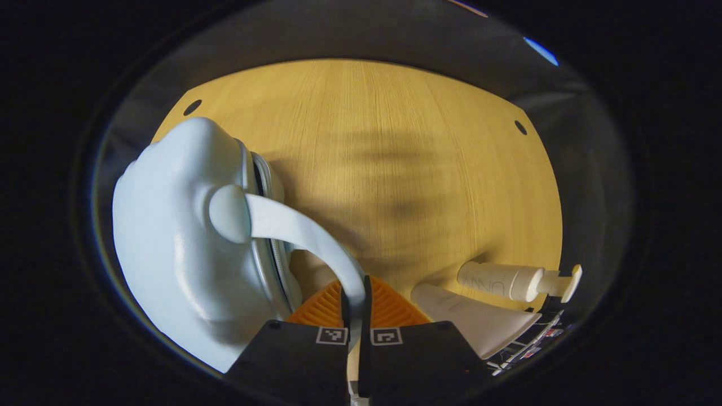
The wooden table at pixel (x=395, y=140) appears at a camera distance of 243 mm.
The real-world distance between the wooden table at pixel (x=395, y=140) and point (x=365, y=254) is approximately 182 mm.
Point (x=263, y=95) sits 243 mm from the camera.
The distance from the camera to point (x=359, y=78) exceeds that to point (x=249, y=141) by 42 mm.
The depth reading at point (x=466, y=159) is 249 mm.
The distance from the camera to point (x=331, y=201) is 213 mm.
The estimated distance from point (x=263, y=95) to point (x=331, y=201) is 280 mm.
